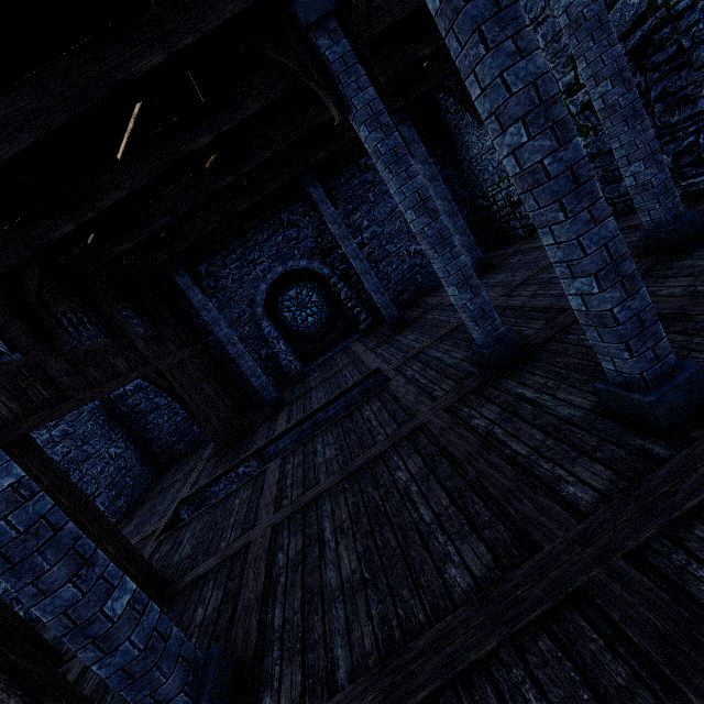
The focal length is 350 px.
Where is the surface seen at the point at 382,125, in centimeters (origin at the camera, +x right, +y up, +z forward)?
(39, 292, 454)

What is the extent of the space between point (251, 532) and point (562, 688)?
14.4ft

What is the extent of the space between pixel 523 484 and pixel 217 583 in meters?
4.13

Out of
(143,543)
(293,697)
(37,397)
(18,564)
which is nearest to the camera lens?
(18,564)

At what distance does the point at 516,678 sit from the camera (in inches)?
81.1

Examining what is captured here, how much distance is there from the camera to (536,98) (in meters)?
2.35

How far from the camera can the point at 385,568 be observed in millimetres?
3311

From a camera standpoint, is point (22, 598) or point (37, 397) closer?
point (22, 598)

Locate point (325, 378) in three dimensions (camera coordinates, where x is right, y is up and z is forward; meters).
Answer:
(-0.85, -0.85, 11.08)

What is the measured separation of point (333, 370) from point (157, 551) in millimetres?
6427

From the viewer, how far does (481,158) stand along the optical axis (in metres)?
12.1

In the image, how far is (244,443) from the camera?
1002 cm

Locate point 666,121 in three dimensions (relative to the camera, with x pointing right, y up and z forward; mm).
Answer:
(5904, 4332, 6617)

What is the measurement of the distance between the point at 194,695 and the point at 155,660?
17.6 inches

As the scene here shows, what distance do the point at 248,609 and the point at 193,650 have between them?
97 cm

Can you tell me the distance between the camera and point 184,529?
7.04 meters

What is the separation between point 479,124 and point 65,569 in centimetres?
1322

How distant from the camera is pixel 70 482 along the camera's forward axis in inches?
194

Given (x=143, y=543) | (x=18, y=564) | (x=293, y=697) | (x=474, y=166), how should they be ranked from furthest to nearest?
1. (x=474, y=166)
2. (x=143, y=543)
3. (x=293, y=697)
4. (x=18, y=564)

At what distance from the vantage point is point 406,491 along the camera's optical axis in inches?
162

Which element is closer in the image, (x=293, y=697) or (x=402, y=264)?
(x=293, y=697)

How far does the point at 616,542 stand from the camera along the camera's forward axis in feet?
7.68
